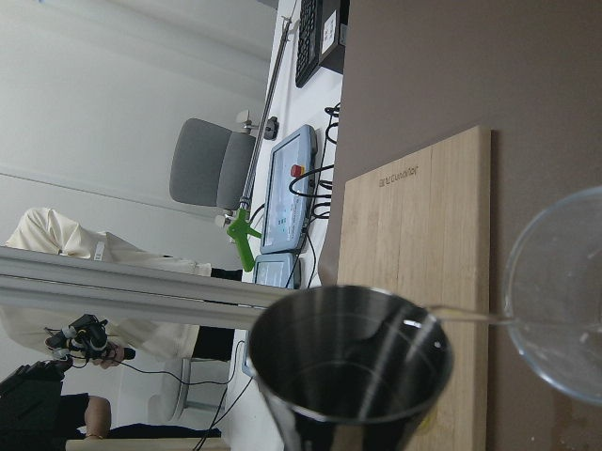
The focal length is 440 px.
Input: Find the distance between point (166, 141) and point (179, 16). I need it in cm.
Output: 67.7
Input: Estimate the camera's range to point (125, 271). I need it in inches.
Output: 20.3
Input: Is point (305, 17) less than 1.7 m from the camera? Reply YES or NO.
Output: YES
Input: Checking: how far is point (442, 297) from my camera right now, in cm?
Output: 41.8
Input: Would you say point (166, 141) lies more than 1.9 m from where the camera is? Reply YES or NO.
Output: YES
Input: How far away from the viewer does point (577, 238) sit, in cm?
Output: 15.2
